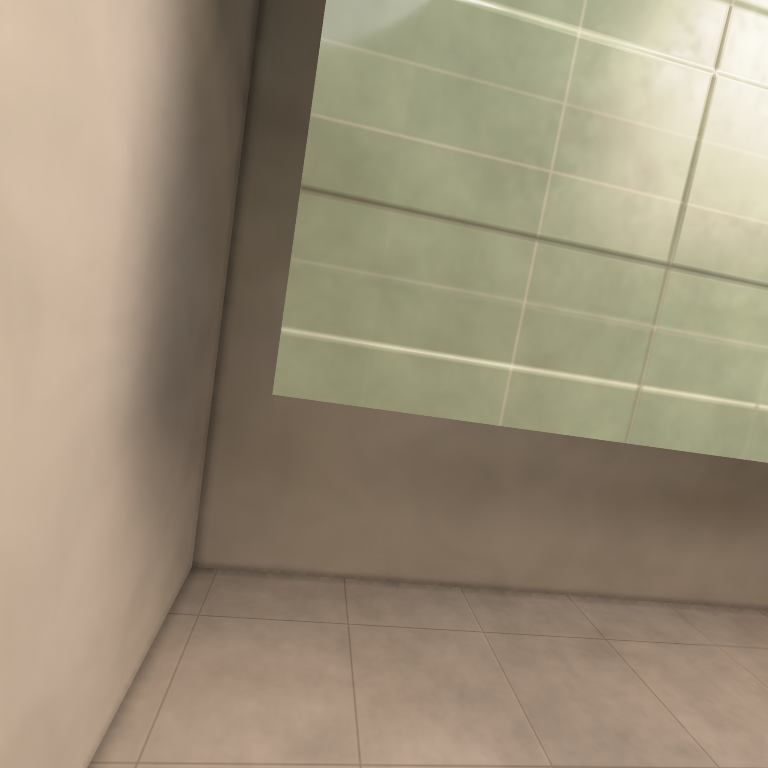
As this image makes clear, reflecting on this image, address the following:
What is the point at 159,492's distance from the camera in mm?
1230

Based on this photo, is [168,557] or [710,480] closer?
[168,557]

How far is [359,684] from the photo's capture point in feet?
4.443

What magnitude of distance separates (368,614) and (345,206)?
58.77 inches

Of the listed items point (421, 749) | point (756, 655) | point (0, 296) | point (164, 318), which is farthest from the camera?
point (756, 655)

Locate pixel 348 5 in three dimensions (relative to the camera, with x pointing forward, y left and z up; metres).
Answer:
(0.731, 0.058, 0.620)

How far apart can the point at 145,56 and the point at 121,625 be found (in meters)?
1.218

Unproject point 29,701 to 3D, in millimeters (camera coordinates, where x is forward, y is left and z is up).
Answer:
(712, 565, -506)

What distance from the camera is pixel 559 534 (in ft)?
6.604

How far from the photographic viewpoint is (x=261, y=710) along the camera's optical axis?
3.975ft

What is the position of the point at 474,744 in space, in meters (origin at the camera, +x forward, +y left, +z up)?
(1.217, -0.247, -0.983)

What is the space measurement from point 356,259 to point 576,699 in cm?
154.9

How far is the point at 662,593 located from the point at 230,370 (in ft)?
7.326

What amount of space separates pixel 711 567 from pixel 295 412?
83.28 inches

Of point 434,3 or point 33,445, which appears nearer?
point 33,445

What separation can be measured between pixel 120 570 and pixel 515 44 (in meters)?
1.338

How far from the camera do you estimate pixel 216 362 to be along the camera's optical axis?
170.0 centimetres

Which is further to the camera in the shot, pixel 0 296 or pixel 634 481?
pixel 634 481

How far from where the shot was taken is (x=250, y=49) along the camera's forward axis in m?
1.518

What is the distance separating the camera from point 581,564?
205.2 cm

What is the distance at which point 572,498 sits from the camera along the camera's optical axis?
1.995m

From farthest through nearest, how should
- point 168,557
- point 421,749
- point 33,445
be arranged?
point 168,557
point 421,749
point 33,445

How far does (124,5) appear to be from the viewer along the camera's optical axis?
690 mm
